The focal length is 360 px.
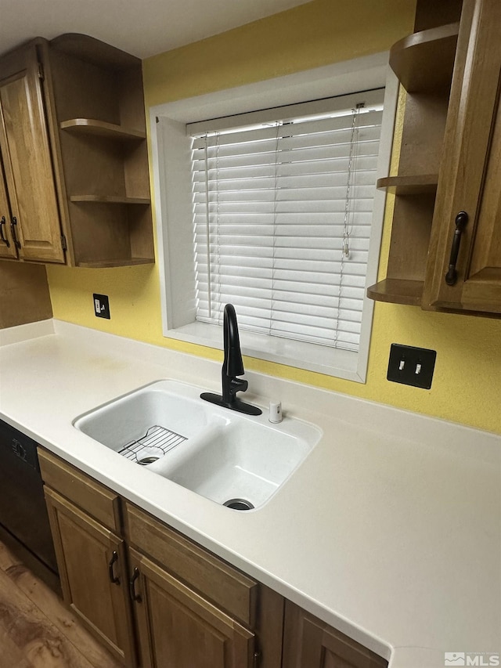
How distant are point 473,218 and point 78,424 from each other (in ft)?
4.15

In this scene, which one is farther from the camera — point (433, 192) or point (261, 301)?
point (261, 301)

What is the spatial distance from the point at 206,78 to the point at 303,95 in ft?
1.19

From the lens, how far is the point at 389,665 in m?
0.56

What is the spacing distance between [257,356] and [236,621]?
82 centimetres

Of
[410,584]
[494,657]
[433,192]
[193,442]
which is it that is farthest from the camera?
[193,442]

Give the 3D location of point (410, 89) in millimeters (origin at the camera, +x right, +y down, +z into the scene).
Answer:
(412, -629, 919)

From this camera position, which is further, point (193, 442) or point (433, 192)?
point (193, 442)

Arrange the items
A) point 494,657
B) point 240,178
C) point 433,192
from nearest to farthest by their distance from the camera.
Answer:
point 494,657
point 433,192
point 240,178

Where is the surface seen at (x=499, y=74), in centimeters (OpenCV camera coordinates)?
(42, -43, 60)

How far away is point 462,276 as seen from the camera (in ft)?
2.28

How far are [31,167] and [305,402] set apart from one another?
4.61 feet

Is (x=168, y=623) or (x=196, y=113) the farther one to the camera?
(x=196, y=113)

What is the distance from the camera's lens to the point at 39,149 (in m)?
1.35

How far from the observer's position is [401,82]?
35.2 inches

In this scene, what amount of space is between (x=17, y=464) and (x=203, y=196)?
4.30 ft

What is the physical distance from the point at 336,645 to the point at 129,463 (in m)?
0.65

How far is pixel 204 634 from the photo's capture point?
0.91 m

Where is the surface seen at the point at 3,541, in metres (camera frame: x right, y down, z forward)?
(-1.22, 1.02, 1.76)

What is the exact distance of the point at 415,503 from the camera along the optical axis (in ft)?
2.87

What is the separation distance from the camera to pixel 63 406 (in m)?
1.32

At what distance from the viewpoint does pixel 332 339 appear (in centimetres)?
139

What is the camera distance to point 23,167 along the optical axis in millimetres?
1441
